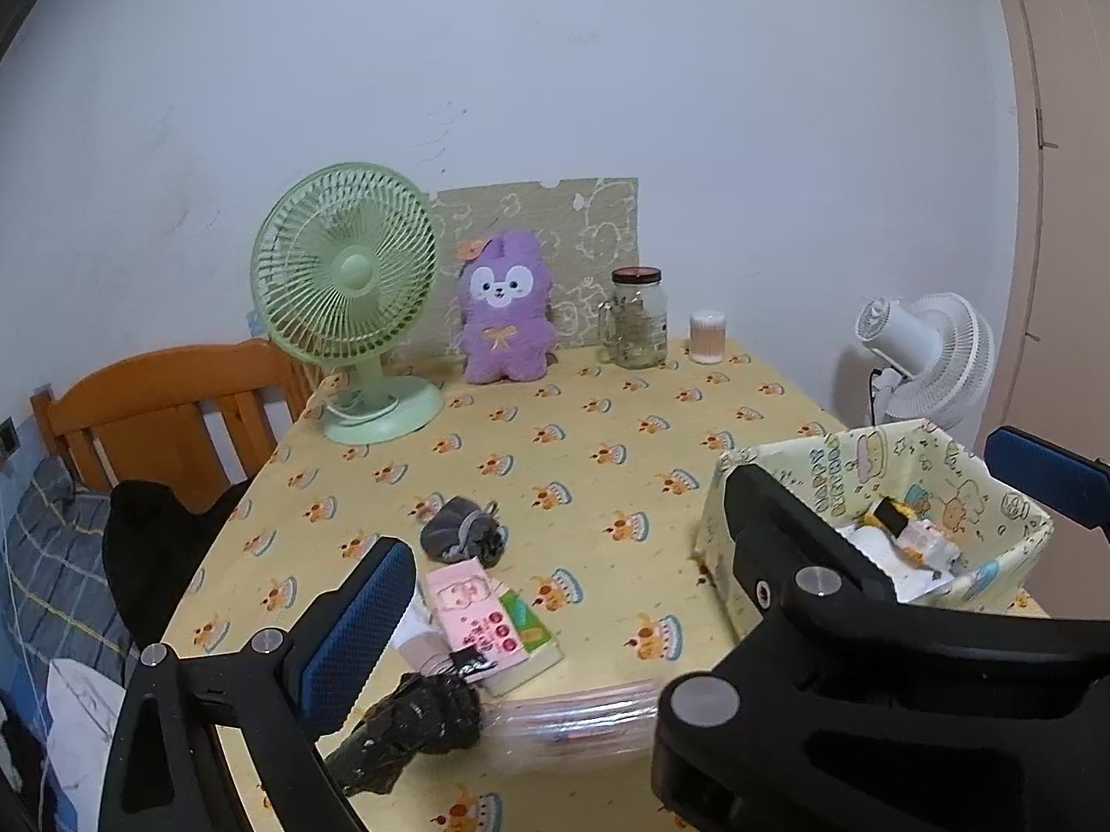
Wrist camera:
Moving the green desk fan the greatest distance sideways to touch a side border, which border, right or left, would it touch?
right
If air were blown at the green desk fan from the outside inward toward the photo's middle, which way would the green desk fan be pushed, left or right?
right
